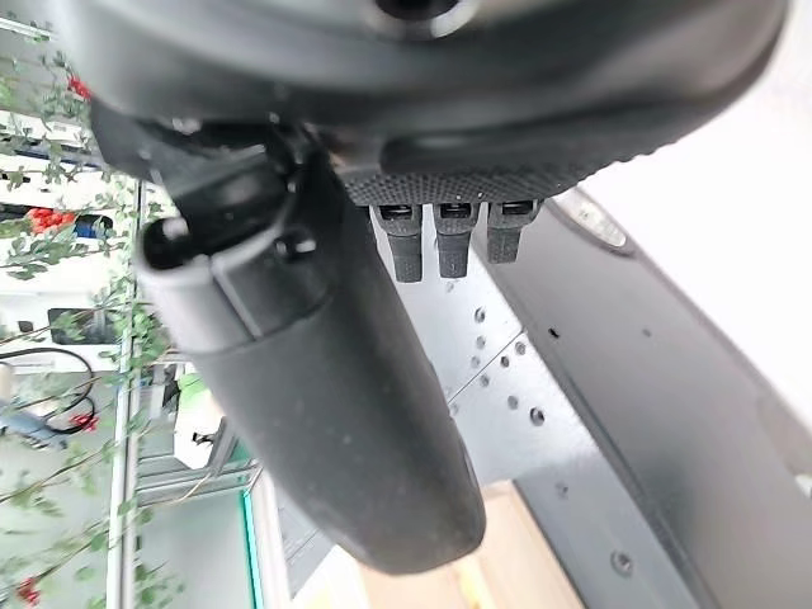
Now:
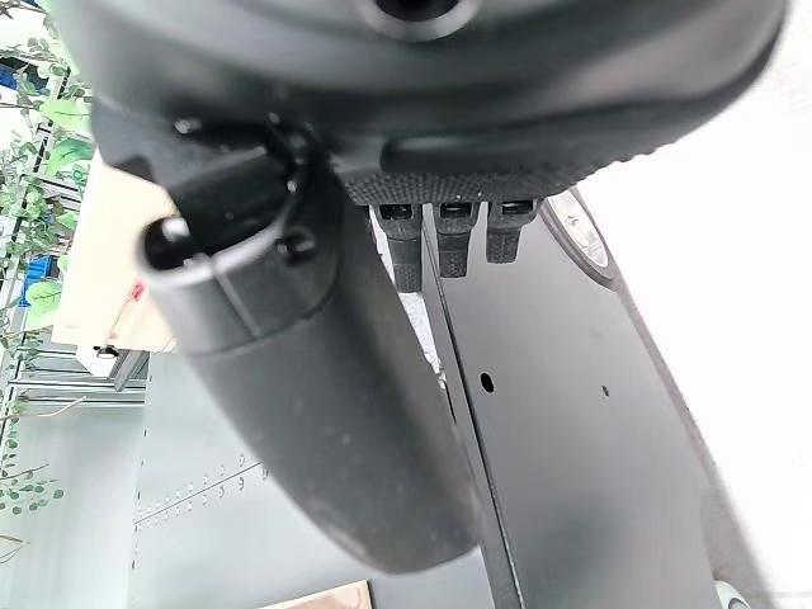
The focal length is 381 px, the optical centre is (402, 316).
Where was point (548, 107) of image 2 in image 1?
on the gripper
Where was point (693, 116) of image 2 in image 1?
on the gripper
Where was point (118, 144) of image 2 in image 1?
on the gripper
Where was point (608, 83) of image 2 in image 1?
on the gripper
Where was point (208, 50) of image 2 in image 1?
on the gripper
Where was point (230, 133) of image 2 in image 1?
on the gripper
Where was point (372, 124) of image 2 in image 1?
on the gripper
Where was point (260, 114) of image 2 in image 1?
on the gripper
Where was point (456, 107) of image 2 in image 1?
on the gripper
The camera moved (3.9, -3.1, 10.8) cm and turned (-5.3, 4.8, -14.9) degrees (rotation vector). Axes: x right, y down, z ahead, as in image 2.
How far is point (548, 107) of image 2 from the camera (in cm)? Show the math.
Match in image 1: it moves with the camera, so can't triangulate
Depth ≈ 4.8 cm
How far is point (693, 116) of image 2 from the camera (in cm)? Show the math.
Match in image 1: it moves with the camera, so can't triangulate
Depth ≈ 5.1 cm
